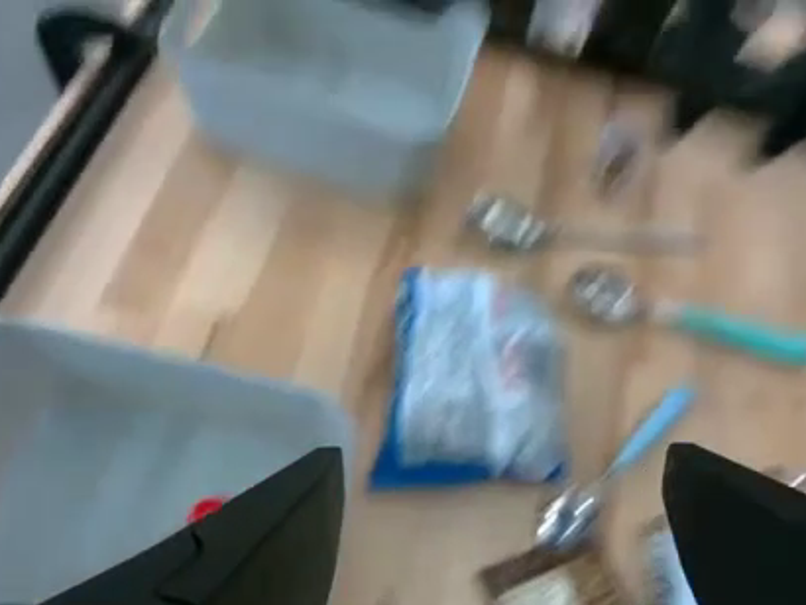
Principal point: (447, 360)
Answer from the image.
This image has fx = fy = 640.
> Determine the 3D coordinates of the food packet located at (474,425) in the camera frame, defined as x right, y up, z backward, and express them in millimetres.
[15, -37, -361]
